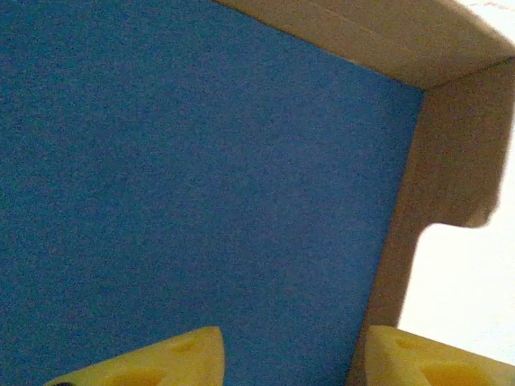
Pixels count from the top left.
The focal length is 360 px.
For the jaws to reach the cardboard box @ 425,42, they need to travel 4.8 cm to the right, 7.2 cm up and 7.4 cm forward.
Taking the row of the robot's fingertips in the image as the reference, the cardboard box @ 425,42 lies above it.
